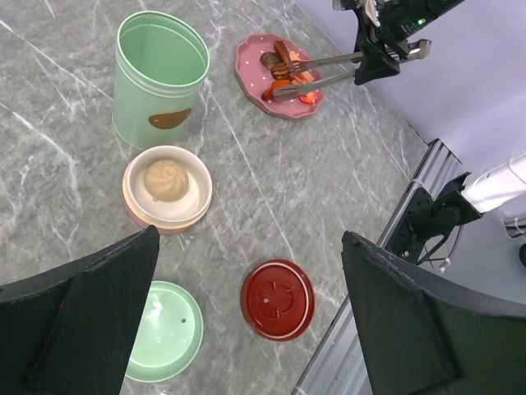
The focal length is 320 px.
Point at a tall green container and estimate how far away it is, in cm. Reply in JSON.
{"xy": [163, 59], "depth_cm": 43.6}
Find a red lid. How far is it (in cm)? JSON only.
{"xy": [278, 302], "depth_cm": 48.1}
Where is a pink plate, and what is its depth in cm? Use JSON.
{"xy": [255, 78], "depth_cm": 60.9}
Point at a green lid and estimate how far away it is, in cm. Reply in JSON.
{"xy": [168, 337], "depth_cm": 39.3}
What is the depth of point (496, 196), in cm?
50.5
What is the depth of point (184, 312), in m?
0.400
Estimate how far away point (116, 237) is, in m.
0.422
